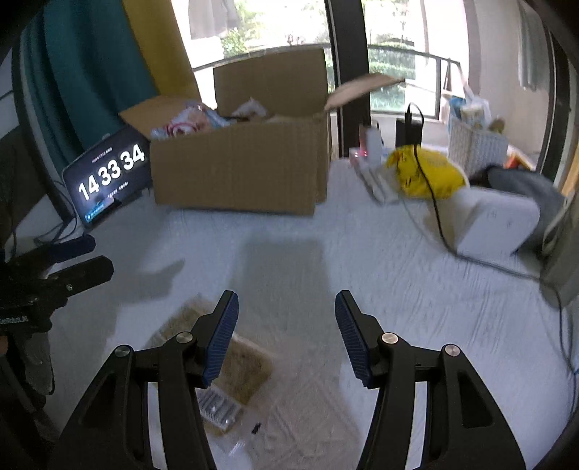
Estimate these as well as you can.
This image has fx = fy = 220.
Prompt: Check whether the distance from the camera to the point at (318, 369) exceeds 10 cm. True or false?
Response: true

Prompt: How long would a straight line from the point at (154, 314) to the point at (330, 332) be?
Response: 19.3 cm

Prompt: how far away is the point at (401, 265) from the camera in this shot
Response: 21.9 cm

